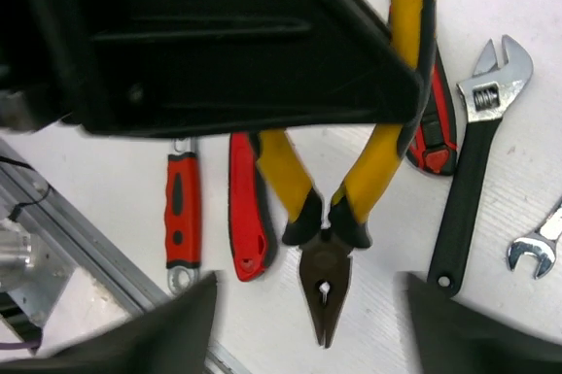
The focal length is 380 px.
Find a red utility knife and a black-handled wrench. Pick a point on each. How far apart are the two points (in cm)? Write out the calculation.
Red utility knife: pixel (254, 243), depth ≈ 31.5 cm
Black-handled wrench: pixel (493, 87), depth ≈ 26.9 cm
Gap in the image plane ≈ 20.9 cm
Depth gap = 31.5 - 26.9 = 4.6 cm
Total distance = √(gap in the image plane² + depth gap²) = √(20.9² + 4.6²) = 21.4 cm
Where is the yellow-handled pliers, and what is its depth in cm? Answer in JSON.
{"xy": [327, 248], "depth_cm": 14.0}
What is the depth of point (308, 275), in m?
0.148
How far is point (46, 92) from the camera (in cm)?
8.5
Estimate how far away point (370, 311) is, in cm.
29.8
